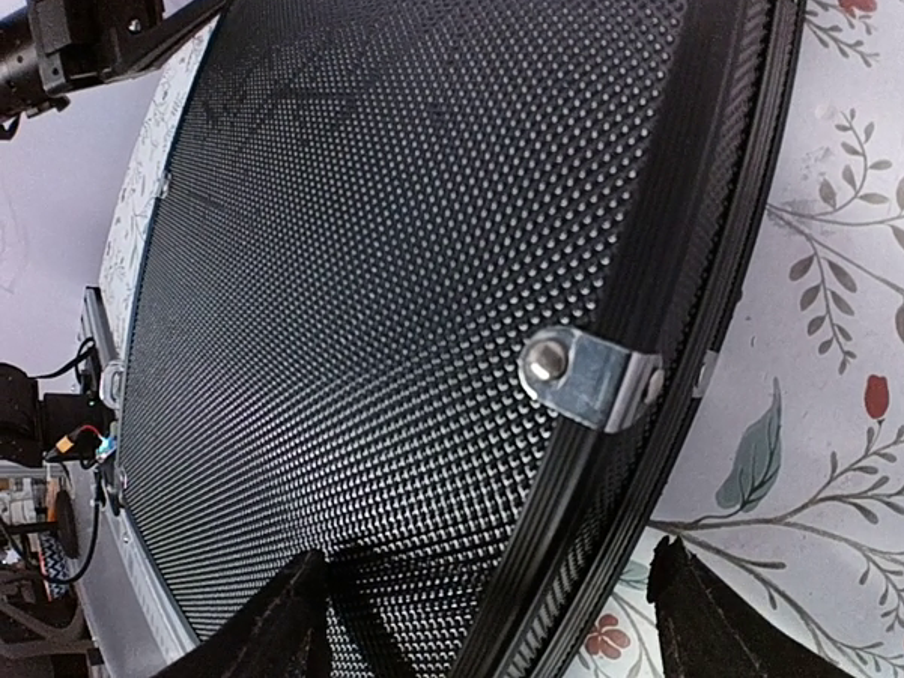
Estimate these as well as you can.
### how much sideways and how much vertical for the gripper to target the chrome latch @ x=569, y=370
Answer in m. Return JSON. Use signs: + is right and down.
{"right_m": 0.011, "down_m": -0.049}

